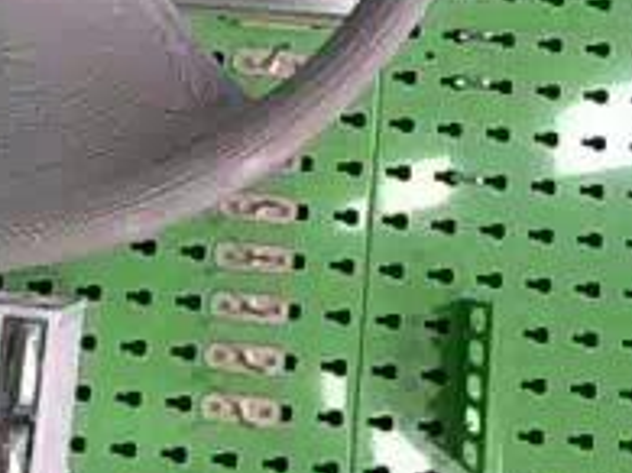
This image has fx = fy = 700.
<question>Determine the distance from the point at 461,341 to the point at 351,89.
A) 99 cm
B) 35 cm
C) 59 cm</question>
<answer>C</answer>
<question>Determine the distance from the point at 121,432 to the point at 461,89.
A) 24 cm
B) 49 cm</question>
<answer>B</answer>
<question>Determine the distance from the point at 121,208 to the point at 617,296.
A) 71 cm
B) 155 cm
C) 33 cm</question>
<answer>A</answer>
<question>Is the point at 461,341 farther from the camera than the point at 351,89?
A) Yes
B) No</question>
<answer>A</answer>
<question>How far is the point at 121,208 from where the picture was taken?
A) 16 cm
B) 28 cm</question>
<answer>A</answer>
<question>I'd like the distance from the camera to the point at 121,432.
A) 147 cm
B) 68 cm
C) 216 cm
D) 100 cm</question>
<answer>B</answer>
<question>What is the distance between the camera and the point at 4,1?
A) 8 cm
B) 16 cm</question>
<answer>B</answer>
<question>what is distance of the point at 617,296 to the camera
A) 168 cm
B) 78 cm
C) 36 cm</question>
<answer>B</answer>
